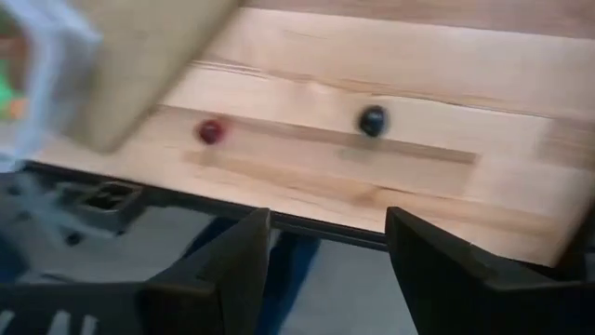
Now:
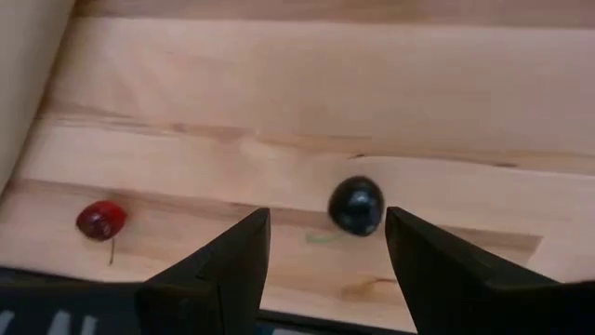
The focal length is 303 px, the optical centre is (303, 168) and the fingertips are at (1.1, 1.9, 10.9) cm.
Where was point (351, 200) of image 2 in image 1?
[369, 117]
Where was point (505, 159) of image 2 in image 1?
[456, 100]
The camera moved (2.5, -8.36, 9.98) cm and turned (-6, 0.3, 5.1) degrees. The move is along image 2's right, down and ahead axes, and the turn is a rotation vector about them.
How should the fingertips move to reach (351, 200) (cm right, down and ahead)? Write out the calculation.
Match in image 1: (369, 117)
Lens distortion: small
Corrected for the turn = (369, 117) rotated by (6, -0.3, -5.1) degrees = (363, 78)
Shift in y = 78 - 200 = -122 px
Pixels from centre = 78 - 168 = -90 px
Depth = (focal length * move down - pixels from centre * move ahead) / shift = (303 * (-8.36) - (-90) * 9.98) / (-122) = (-2533.08 - (-898.2)) / (-122) = -1634.88 / (-122) = 13.4 cm
Right of the camera = (x - centre x) * depth / focal length = (351 - 303) * 13.4 / 303 = 2.1 cm
Down from the camera = (y - centre y) * depth / focal length = (200 - 168) * 13.4 / 303 = 1.4 cm
From the fingertips = (right, down, depth) - fingertips = (2.1, 1.4, 13.4) - (1.1, 1.9, 10.9) = (1.0, -0.5, 2.5) cm
Would the fingertips close on that exact spot? no
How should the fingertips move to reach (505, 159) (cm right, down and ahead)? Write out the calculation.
Match in image 1: (456, 100)
Lens distortion: small
Corrected for the turn = (456, 100) rotated by (6, -0.3, -5.1) degrees = (451, 52)
Shift in y = 52 - 159 = -107 px
Pixels from centre = 52 - 168 = -116 px
Depth = (focal length * move down - pixels from centre * move ahead) / shift = (303 * (-8.36) - (-116) * 9.98) / (-107) = (-2533.08 - (-1157.68)) / (-107) = -1375.4 / (-107) = 12.9 cm
Right of the camera = (x - centre x) * depth / focal length = (505 - 303) * 12.9 / 303 = 8.6 cm
Down from the camera = (y - centre y) * depth / focal length = (159 - 168) * 12.9 / 303 = -0.4 cm
From the fingertips = (right, down, depth) - fingertips = (8.6, -0.4, 12.9) - (1.1, 1.9, 10.9) = (7.5, -2.3, 2.0) cm
Would the fingertips close on that exact spot? no
